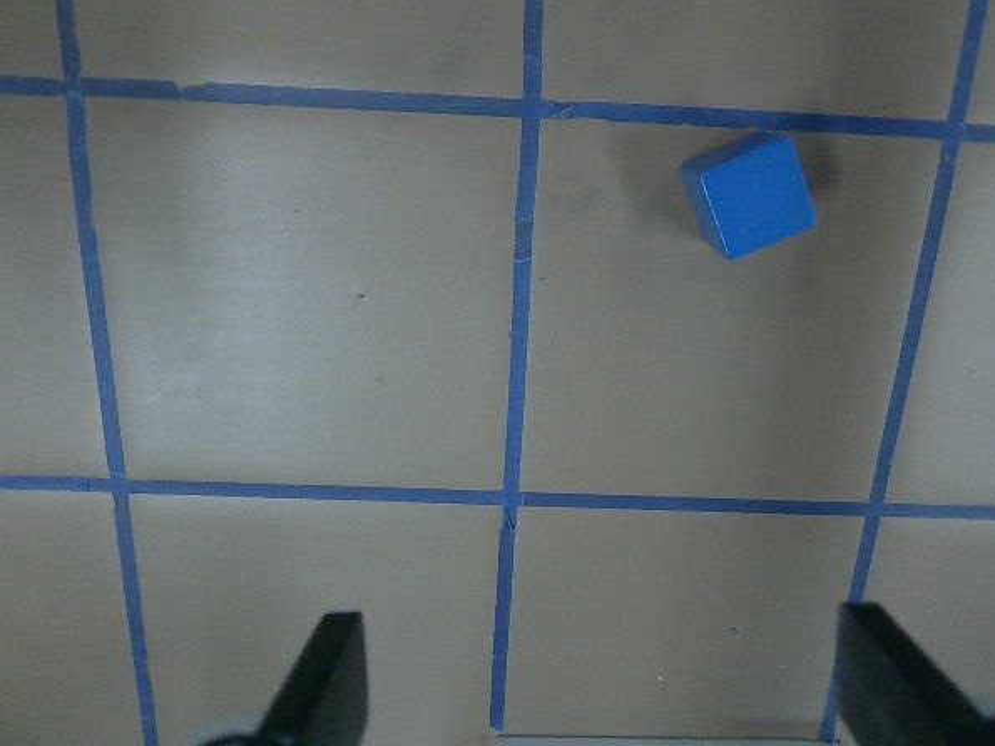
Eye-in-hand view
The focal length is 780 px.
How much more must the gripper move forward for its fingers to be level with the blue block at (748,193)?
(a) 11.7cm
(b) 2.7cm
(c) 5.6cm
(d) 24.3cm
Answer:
(d)
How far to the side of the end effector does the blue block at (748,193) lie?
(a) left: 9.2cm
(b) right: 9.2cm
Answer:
(b)
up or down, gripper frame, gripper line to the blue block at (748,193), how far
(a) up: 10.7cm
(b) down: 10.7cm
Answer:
(a)
